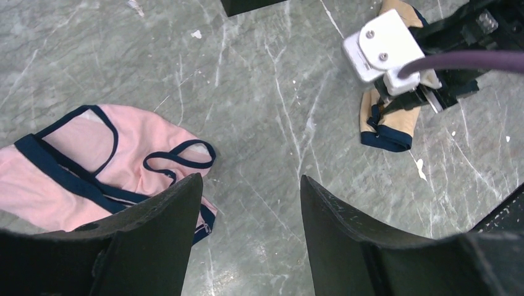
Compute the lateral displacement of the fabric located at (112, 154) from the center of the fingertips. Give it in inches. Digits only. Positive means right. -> -6.2
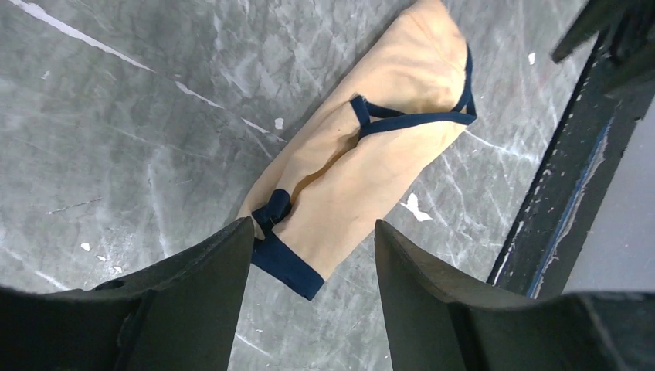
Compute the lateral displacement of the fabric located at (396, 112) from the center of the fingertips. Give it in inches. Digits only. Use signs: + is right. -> +2.1
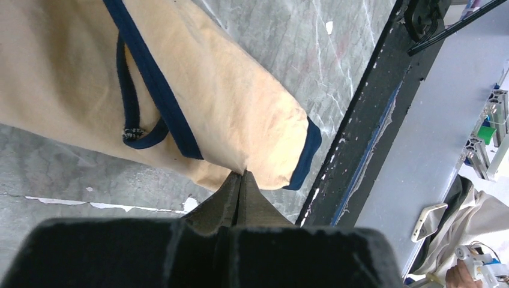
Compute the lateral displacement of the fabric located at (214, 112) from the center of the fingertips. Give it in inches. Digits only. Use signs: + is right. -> -0.5
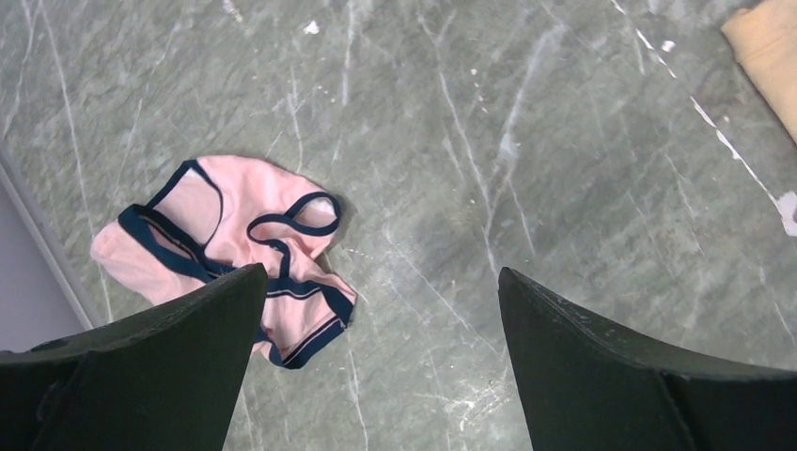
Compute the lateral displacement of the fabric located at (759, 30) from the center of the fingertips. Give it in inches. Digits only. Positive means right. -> +8.8
